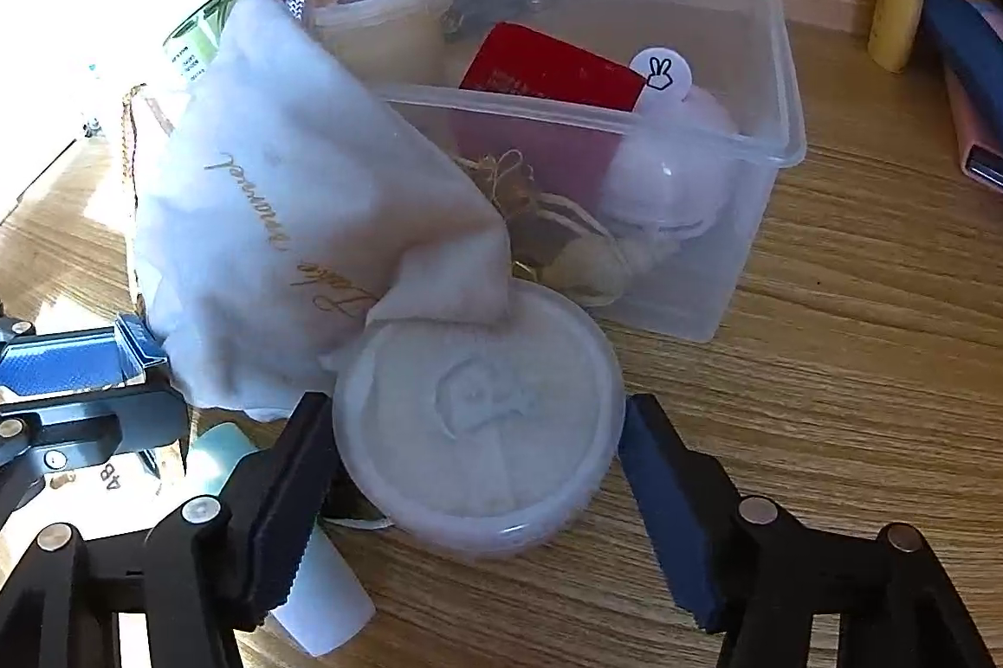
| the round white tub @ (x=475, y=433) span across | 2.4 inches |
